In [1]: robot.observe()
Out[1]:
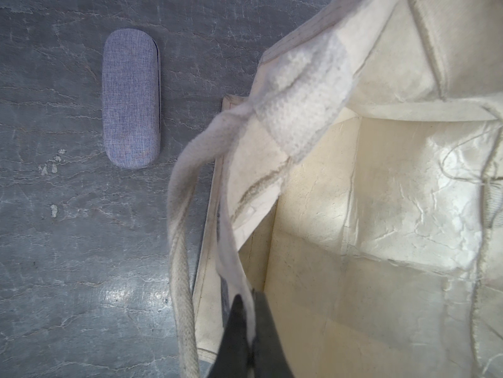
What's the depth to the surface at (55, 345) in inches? 10.0
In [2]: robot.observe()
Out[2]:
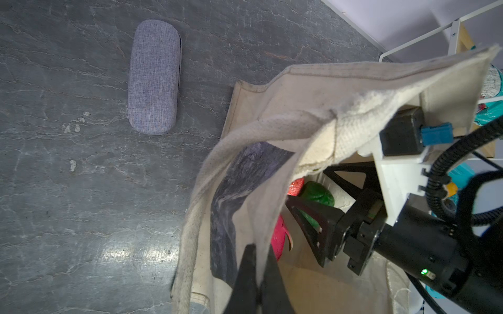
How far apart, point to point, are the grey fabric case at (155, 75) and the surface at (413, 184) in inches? 12.7
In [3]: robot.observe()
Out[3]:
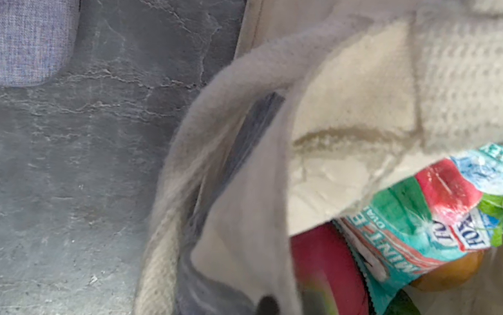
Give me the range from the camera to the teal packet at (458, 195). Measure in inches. 7.4
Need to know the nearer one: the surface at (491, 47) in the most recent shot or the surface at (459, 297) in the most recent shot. surface at (491, 47) in the most recent shot
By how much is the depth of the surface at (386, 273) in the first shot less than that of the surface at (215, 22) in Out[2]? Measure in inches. 3.1
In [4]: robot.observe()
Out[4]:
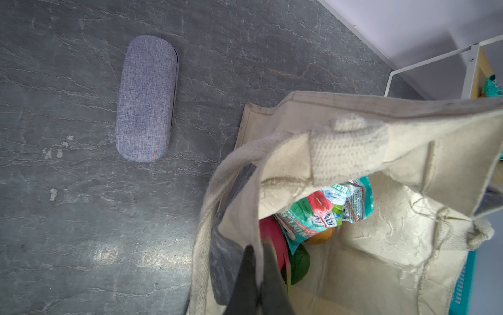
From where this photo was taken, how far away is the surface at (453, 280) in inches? 8.8
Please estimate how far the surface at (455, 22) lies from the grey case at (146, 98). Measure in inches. 26.0
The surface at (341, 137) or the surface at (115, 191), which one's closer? surface at (341, 137)
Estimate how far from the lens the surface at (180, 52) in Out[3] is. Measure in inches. 11.6
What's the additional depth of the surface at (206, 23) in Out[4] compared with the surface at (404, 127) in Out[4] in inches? 8.3
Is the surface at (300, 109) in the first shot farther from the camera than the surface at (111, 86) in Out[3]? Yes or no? No.
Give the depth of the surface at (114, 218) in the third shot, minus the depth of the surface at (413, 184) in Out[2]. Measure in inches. 5.9
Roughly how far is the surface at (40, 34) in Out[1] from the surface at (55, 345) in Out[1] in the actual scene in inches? 13.9
